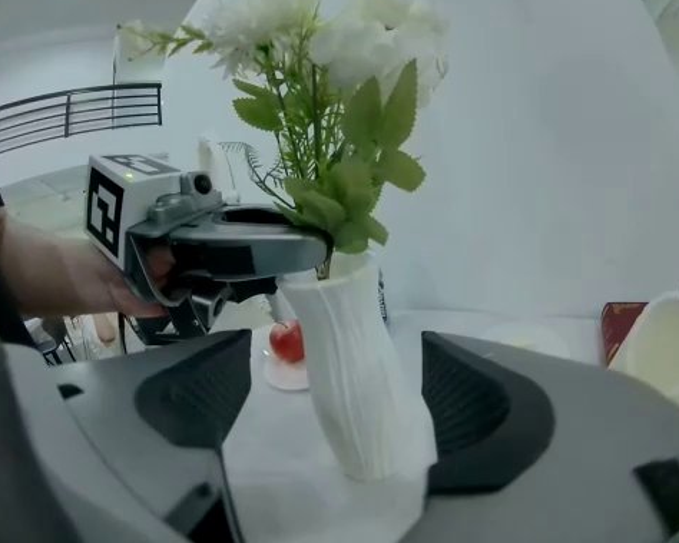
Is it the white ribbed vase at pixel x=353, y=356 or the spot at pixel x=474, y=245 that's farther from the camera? Probably the spot at pixel x=474, y=245.
